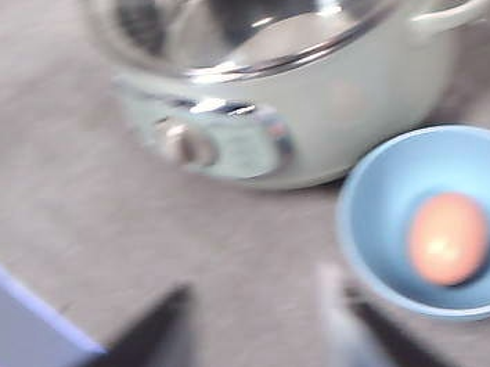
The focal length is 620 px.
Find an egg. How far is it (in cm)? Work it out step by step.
Position in the image: (450, 225)
Opposite edges: (448, 193), (448, 285)
Span in the image = 285 - 193 = 92 px
Actual span ≈ 5.6 cm
Depth = focal length * actual span / span in the image = 620 * 5.6 / 92 = 37.7 cm
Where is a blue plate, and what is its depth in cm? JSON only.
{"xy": [478, 162], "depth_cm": 38.6}
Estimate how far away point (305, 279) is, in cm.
41.4
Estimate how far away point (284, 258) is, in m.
0.426
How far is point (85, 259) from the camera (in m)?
0.466
